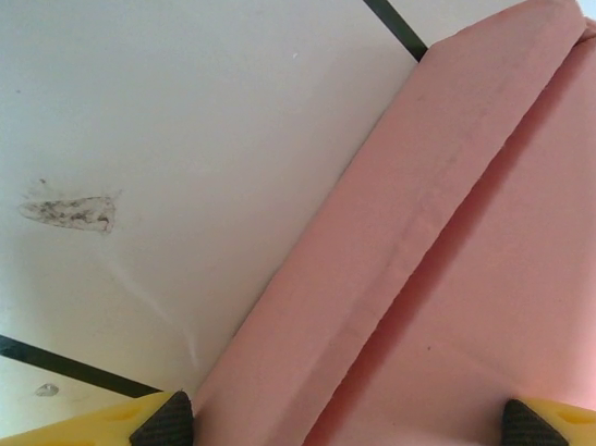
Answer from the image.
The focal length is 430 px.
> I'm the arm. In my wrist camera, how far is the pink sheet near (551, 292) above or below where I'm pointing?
30 millimeters up
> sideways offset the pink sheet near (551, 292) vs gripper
39 millimeters to the right
